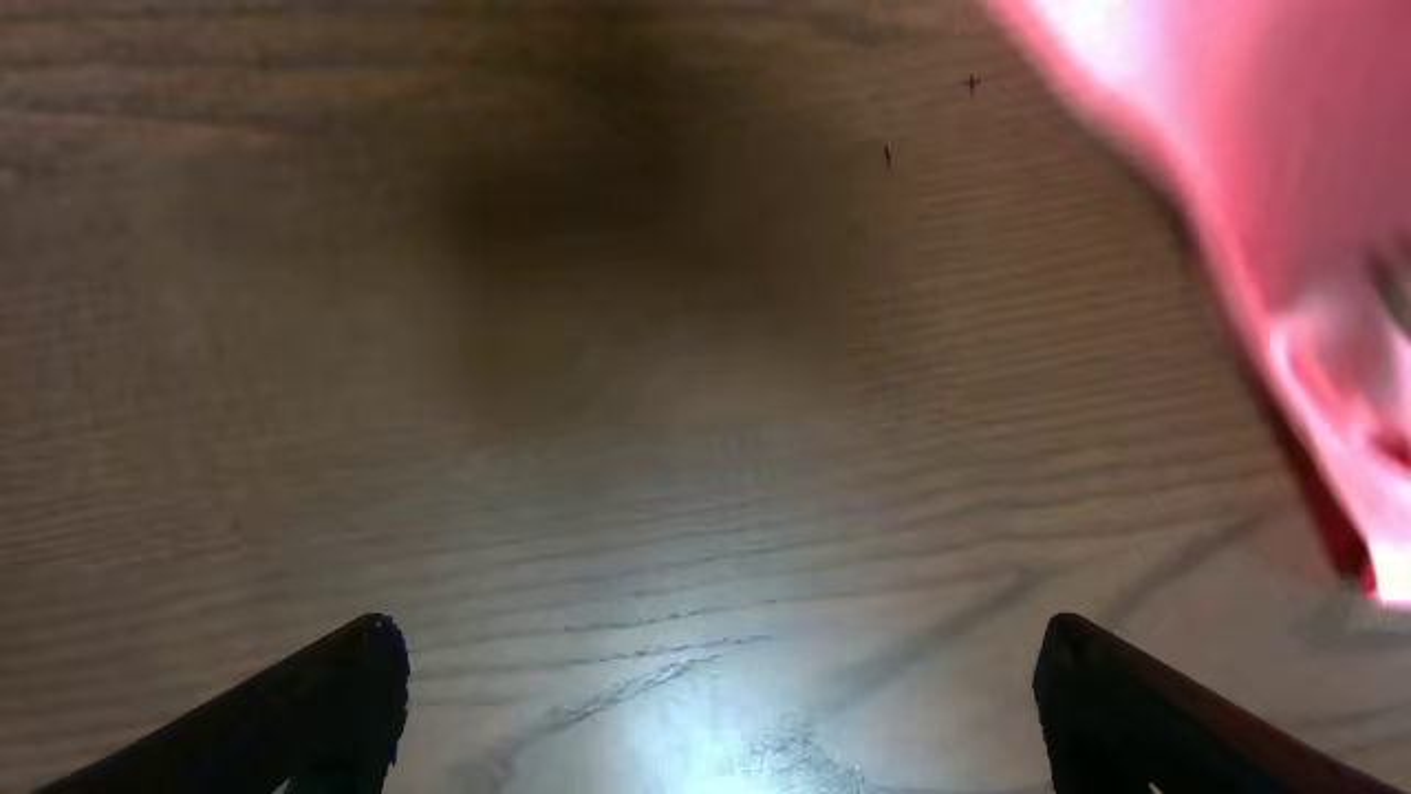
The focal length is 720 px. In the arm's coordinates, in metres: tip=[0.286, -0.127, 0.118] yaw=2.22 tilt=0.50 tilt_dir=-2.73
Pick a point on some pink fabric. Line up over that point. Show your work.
Pink fabric: pixel (1246, 91)
Where the gripper would land: (654, 518)
Offset right in the image ≈ 0.203 m
Offset up in the image ≈ 0.146 m
Image right, in the arm's axes = (cos(yaw), sin(yaw)) = (cos(2.22), sin(2.22)) = (-0.605, 0.797)
Image up, in the arm's axes = (-sin(yaw), cos(yaw)) = (-0.797, -0.605)
Move = offset right × image right + offset up × image up = 0.203 × (-0.605, 0.797) + 0.146 × (-0.797, -0.605) = (-0.239, 0.073) m
New position = tip + move = (0.286, -0.127) + (-0.239, 0.073) = (0.047, -0.054) m
Distance to move = √((-0.239)² + 0.073²) = 0.250 m
Lined up to begin with (within 0.02 m)? 0.250 ≥ 0.02, so no
